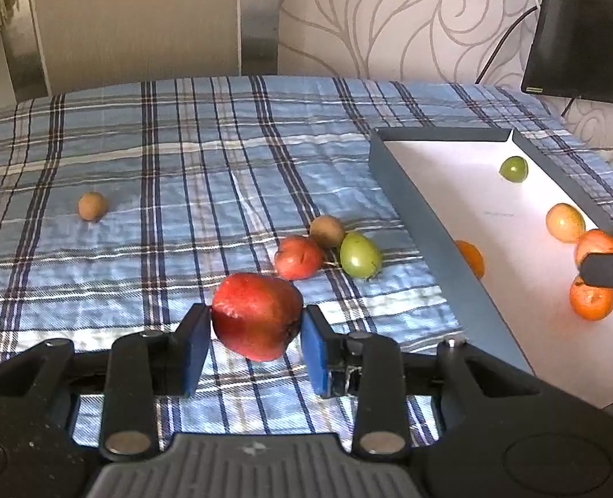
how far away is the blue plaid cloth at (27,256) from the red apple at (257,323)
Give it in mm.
241 millimeters

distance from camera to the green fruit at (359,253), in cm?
28.9 centimeters

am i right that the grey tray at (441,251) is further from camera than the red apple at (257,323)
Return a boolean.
True

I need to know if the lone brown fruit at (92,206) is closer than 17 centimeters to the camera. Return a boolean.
False

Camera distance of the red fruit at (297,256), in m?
0.280 meters

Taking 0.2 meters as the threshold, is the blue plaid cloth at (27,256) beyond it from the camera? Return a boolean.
True

